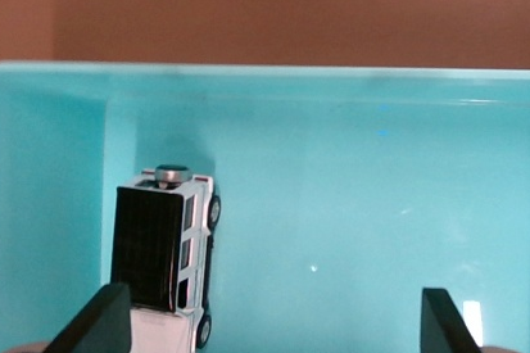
Question: Up or down from the gripper's aim in the wrist cam: how far to the cyan bin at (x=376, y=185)? In millimetres, please.
Answer: 5 millimetres up

Question: What left-right shift would put the TCP in line with the cyan bin? In millimetres, please.
Answer: 50 millimetres to the right

Question: Give the depth of the toy at (x=168, y=208) relative to the camera. In millimetres, please.
Answer: 265 millimetres

Question: What's the left-right separation from the fingertips to the toy at (x=168, y=208)? In millimetres, please.
Answer: 65 millimetres to the left

Question: How much further along its pointing direction must the tool tip go to reach the level of the cyan bin? In millimetres, please.
Answer: 129 millimetres

